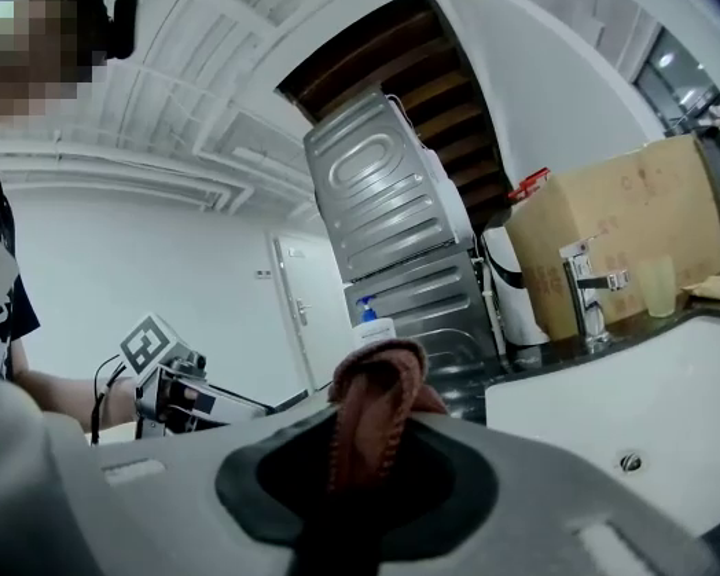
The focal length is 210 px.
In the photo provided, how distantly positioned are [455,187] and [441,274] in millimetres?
330

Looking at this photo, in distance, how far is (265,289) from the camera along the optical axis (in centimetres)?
225.2

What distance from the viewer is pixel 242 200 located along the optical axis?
1985 mm

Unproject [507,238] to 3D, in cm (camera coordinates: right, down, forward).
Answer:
(87.4, -30.4, 108.0)

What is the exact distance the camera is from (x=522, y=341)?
1.026 meters

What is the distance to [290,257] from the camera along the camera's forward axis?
2.666 metres

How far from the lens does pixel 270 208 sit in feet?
8.693

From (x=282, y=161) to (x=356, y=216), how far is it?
5.853 feet

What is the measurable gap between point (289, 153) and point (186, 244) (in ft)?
4.510

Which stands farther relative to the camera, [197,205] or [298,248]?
[298,248]

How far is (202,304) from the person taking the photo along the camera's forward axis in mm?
1603

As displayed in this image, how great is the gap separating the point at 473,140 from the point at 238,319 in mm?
2791

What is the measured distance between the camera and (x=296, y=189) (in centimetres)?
224.7

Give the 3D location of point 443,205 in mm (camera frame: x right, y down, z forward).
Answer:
(286, -286, 671)

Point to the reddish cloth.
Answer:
[373,397]

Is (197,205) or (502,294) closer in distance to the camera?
(502,294)

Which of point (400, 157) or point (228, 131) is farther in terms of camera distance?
point (228, 131)

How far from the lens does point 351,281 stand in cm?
85.9
